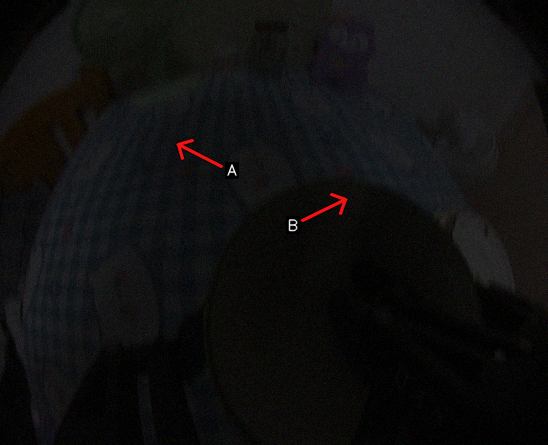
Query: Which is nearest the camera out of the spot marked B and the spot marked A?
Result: spot marked B
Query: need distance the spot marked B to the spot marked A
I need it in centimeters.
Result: 24.0
